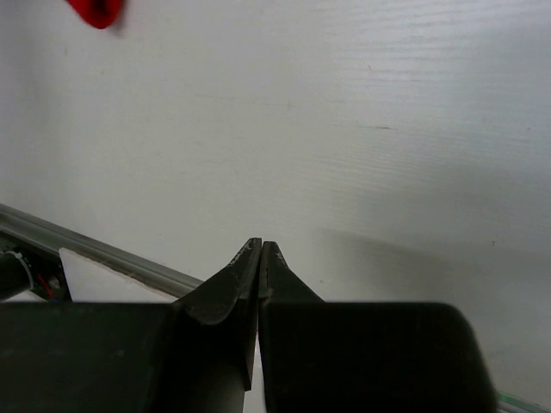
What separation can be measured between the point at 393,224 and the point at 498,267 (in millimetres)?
60

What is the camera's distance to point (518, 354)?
196 mm

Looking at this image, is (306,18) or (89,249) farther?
(89,249)

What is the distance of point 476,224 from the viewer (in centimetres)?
18.4

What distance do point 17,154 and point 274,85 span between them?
390 millimetres

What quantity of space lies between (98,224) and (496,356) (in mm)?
389

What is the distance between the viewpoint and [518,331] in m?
0.192

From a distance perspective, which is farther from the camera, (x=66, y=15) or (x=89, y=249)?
(x=89, y=249)

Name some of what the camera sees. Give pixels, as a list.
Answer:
- red shirt (96,10)

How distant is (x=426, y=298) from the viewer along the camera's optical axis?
21.3cm

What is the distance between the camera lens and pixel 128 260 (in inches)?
14.88

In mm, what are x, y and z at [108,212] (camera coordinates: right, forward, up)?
(-182, 364, 0)

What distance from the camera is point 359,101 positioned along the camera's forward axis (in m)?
0.194

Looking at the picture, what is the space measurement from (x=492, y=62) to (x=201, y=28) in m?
0.180

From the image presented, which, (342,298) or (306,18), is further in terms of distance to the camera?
(342,298)

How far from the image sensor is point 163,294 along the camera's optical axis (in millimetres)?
358

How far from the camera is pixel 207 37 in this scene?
230 mm

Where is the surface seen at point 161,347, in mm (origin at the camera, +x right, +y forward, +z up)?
(-11, 32, -13)
